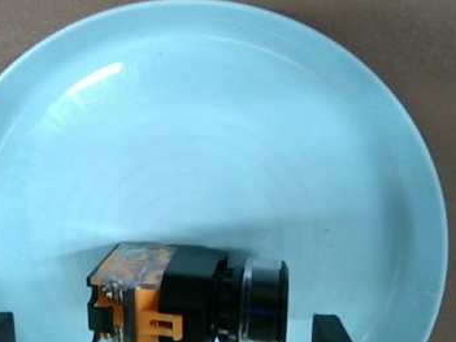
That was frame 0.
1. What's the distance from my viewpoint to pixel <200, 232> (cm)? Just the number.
19.8
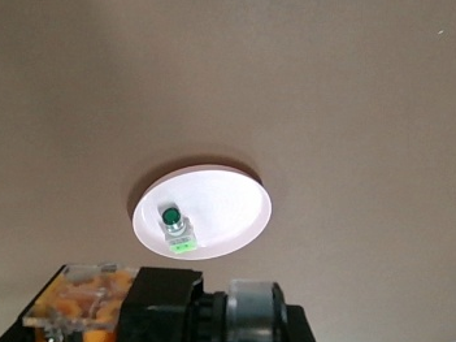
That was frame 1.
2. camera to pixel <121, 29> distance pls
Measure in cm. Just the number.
46.9
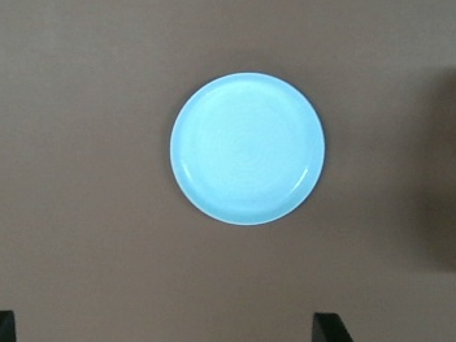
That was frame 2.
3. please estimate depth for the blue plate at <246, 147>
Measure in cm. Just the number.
63.1
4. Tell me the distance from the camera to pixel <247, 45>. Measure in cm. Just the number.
61.5
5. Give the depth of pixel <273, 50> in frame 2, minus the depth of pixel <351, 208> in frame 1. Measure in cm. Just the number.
-12.0
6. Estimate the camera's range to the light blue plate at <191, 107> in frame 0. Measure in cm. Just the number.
18.5
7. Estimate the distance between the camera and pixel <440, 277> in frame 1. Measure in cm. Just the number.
93.4
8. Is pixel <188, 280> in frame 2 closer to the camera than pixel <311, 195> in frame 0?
No
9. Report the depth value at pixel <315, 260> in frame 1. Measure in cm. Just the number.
82.2
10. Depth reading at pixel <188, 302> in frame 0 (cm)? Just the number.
16.7
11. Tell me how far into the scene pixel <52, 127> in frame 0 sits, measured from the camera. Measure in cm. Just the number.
18.4
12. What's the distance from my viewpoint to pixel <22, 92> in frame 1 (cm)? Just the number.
50.0
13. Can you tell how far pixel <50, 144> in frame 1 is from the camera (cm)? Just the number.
55.4
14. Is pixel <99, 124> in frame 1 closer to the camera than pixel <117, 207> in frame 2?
Yes
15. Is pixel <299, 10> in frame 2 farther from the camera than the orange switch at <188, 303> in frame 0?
Yes
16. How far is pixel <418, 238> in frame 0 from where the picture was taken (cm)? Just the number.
19.1
